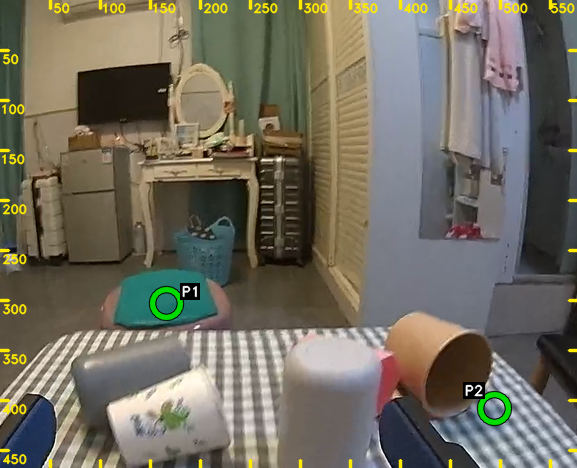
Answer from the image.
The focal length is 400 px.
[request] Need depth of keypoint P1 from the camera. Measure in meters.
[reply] Depth: 0.708 m.
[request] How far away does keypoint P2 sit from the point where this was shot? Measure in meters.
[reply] It's about 0.341 m away.
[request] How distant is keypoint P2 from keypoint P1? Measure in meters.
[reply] Looks like 0.574 m.
